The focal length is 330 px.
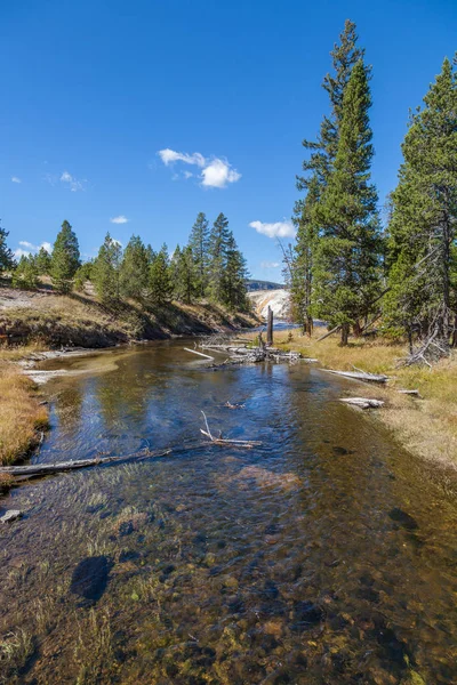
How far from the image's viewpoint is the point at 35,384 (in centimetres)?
1872

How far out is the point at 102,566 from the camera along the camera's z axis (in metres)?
5.61

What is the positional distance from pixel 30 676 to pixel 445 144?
2496cm

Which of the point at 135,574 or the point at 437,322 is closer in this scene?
the point at 135,574

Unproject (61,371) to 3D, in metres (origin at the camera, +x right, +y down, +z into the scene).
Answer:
(-12.01, 2.09, 23.39)

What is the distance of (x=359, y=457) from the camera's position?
10.1 meters

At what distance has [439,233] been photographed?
1966 centimetres

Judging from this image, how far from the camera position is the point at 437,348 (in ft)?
62.2

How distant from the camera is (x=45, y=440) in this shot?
11.2 m

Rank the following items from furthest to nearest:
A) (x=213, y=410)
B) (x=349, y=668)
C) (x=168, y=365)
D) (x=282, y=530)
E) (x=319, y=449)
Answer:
(x=168, y=365) > (x=213, y=410) > (x=319, y=449) > (x=282, y=530) > (x=349, y=668)

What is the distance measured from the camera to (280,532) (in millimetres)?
6609

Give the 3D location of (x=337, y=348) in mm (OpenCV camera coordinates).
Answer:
(9240, 532, 27609)

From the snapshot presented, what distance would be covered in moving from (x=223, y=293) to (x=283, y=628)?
72362 mm

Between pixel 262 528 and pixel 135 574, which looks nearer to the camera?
pixel 135 574

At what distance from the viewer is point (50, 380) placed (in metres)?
20.3

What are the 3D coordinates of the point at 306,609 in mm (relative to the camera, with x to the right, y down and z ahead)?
(1174, 4002, 4891)

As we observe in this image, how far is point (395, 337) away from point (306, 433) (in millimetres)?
18036

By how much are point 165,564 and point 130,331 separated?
4419 cm

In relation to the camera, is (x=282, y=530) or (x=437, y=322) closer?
(x=282, y=530)

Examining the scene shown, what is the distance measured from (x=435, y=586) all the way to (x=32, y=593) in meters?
6.40

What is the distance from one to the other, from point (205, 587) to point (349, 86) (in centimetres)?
3493

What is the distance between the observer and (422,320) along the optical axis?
22.0 meters

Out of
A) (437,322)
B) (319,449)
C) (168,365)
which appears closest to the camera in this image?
(319,449)
